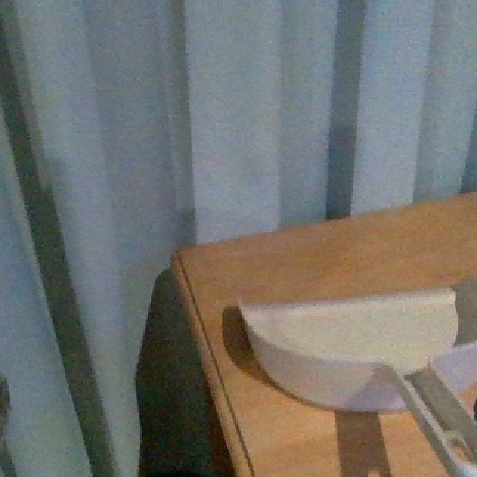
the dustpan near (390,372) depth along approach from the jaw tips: 9.8 inches
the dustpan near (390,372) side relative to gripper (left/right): right
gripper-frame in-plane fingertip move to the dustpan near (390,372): right 5.4 inches / down 8.0 inches
